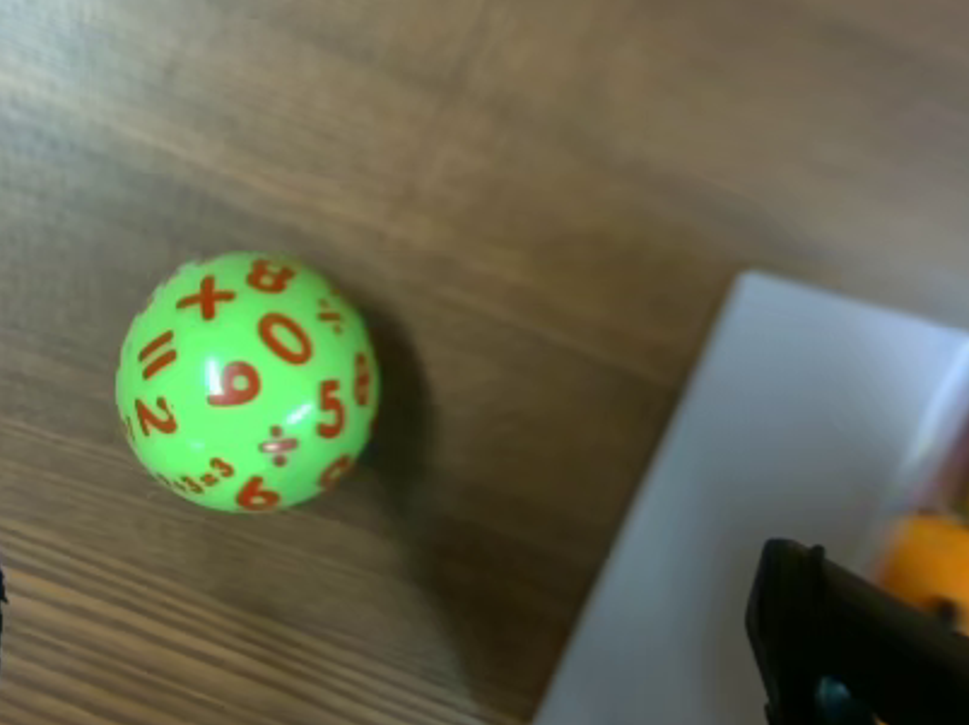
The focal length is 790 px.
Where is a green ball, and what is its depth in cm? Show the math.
Position in the image: (247, 374)
Endpoints: (116, 381), (377, 381)
Apparent span = 377 - 116 = 261 px
Actual span ≈ 6.2 cm
Depth = focal length × actual span / apparent span = 790 × 6.2 / 261 = 18.8 cm
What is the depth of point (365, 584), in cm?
25.2
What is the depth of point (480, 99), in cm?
23.0
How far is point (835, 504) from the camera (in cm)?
16.4
